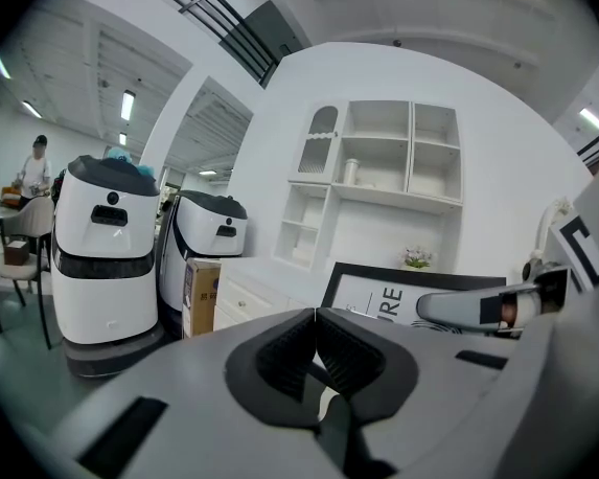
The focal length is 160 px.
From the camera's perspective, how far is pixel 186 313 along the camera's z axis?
752mm

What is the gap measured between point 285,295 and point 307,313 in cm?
43.7

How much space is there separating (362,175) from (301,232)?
606 mm

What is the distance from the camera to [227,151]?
351.2 centimetres

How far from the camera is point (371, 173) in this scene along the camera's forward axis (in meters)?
0.943

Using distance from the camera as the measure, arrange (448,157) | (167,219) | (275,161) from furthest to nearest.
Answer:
(275,161)
(167,219)
(448,157)

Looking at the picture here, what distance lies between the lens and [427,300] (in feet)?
0.383

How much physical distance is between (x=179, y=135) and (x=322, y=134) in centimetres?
408.5

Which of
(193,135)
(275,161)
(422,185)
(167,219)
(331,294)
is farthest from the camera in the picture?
(193,135)

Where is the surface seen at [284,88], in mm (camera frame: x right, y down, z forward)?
(-226, -1904, 1526)

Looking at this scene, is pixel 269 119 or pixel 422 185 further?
pixel 269 119

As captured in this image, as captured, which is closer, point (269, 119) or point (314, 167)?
point (314, 167)

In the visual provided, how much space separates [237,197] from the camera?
5.469ft

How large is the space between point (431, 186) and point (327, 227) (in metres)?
0.712

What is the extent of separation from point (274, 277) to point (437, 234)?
3.078 feet

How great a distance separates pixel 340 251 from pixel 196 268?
2.786ft

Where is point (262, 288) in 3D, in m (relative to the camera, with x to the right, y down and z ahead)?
(-0.134, 0.177, 0.561)

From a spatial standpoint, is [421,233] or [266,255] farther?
[266,255]

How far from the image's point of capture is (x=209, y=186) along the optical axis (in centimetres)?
534.2

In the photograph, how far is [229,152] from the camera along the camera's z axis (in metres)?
3.571

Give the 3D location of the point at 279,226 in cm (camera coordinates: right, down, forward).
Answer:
(-12.5, -8.2, 98.4)

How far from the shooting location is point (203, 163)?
452.0 centimetres

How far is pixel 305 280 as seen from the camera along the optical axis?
703 millimetres
